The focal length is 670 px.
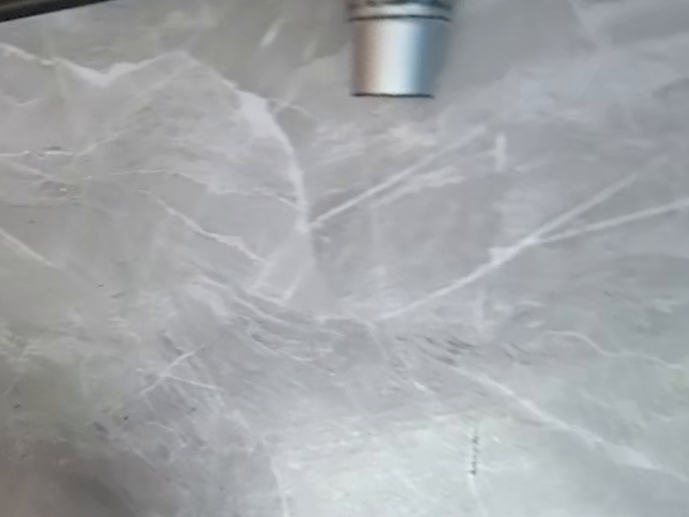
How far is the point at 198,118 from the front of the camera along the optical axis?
0.815 ft

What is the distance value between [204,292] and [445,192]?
0.310ft

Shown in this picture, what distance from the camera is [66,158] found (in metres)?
0.262

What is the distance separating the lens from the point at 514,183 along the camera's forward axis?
22.9 centimetres

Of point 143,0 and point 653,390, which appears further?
point 143,0

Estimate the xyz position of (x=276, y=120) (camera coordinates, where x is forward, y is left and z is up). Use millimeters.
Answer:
(242, 26, 47)

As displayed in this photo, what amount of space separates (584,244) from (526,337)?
0.105 feet

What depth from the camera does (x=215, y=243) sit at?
0.829 feet

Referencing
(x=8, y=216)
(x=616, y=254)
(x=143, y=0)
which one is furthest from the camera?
(x=8, y=216)

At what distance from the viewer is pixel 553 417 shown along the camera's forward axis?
0.769 feet

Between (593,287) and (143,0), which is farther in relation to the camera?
(143,0)

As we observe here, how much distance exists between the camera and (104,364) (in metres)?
0.269

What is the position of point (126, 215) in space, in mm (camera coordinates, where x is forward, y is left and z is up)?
(260, 89, 16)

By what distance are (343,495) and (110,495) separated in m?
0.102

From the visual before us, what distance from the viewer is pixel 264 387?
0.254 m

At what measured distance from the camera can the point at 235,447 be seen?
0.260 meters

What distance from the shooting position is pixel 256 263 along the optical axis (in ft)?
0.820

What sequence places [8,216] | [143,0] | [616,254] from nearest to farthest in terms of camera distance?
[616,254] → [143,0] → [8,216]

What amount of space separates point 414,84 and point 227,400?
13.0 centimetres

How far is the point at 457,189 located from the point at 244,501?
13.6 centimetres

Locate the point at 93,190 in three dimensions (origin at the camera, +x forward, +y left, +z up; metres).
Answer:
(0.262, 0.104, 0.026)

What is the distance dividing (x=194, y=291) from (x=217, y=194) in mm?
37
